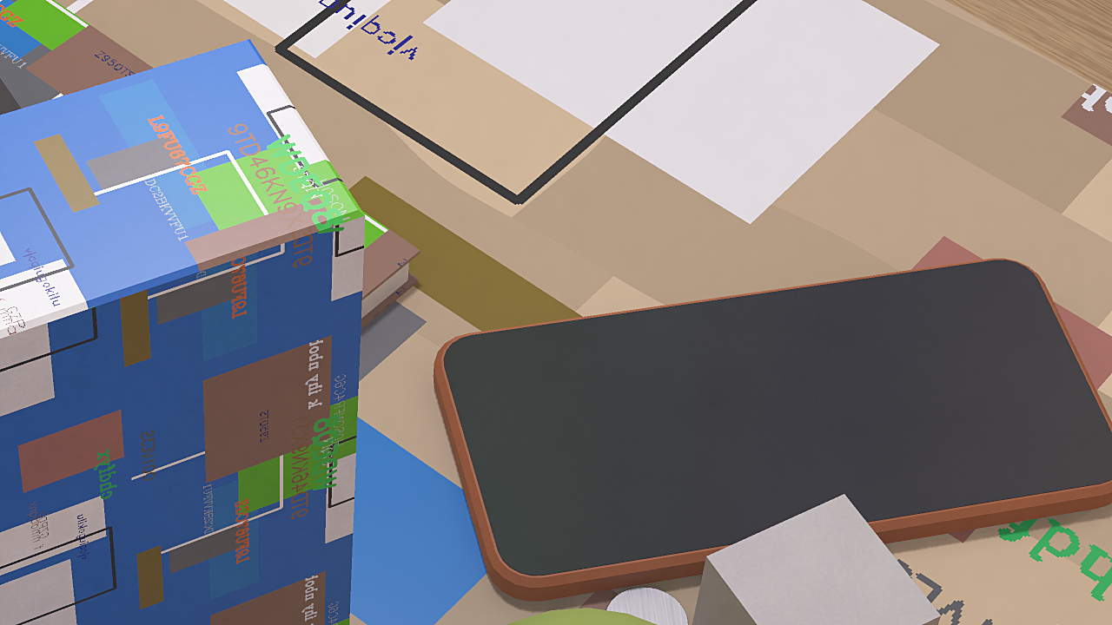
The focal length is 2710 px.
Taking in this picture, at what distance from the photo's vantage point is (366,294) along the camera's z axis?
61.3 cm

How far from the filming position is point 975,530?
59.7cm

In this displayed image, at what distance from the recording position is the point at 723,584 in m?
0.542

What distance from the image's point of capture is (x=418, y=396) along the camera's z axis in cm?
60.9

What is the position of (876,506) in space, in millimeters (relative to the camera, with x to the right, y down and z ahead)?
(70, 42, 589)

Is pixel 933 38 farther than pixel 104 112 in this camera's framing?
Yes

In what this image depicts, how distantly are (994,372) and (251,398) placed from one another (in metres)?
0.254

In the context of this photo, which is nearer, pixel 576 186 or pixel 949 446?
pixel 949 446

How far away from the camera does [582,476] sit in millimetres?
588

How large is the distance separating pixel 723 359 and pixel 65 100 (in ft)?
0.799

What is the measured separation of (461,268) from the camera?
635 millimetres

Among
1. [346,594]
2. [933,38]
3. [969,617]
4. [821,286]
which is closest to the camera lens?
[346,594]

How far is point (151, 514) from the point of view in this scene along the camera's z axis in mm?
417

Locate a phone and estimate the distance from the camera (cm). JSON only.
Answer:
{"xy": [769, 423], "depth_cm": 60.1}

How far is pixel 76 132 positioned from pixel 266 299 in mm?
37

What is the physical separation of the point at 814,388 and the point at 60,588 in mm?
234

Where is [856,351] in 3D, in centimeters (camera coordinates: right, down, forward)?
(6.8, 0.9, 61.7)

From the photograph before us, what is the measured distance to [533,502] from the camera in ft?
1.910
